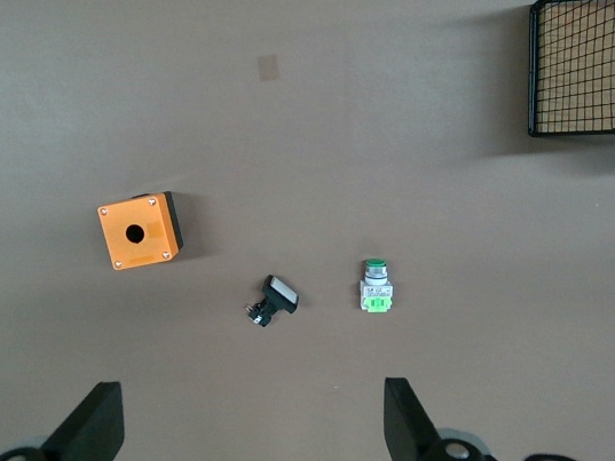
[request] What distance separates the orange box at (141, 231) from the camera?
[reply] 0.524m
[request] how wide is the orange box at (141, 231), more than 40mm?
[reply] yep
